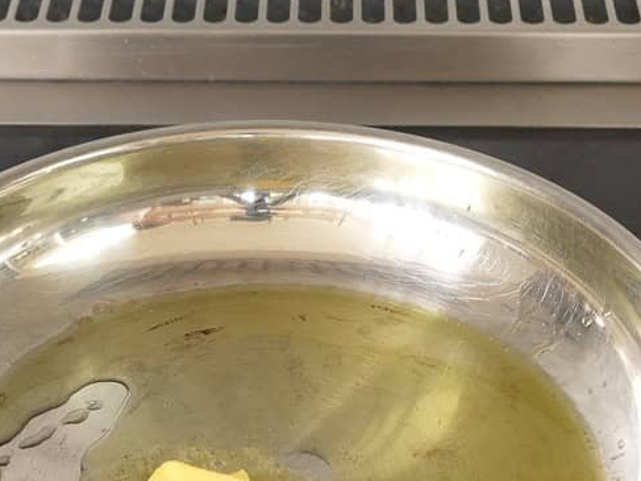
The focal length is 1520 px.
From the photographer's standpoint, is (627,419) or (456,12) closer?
(627,419)

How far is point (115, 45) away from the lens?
93 centimetres

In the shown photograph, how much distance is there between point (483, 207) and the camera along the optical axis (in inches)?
30.8

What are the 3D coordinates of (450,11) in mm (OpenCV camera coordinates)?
(80, -141, 949)

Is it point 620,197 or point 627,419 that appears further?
point 620,197

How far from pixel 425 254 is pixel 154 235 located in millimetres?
142

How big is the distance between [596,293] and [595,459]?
0.10 metres

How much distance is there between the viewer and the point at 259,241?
80 cm

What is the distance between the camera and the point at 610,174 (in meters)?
0.87

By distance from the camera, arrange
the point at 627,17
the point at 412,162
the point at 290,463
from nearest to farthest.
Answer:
the point at 290,463 → the point at 412,162 → the point at 627,17

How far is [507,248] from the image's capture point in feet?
2.53

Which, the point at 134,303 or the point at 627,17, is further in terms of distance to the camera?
the point at 627,17

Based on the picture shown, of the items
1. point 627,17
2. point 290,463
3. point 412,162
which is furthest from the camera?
point 627,17

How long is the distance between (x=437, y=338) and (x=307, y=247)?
9 cm

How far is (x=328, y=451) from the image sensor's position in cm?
67

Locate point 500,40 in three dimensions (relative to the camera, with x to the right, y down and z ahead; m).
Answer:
(0.11, -0.12, 0.92)

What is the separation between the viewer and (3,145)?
2.92 feet

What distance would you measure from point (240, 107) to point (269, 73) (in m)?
0.03

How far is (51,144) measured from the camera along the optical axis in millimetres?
890

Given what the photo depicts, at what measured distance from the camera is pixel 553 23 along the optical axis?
0.93 m

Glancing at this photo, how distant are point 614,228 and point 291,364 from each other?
0.17 meters

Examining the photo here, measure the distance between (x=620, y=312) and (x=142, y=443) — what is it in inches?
9.2

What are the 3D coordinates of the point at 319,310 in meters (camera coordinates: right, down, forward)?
(0.00, 0.04, 0.76)
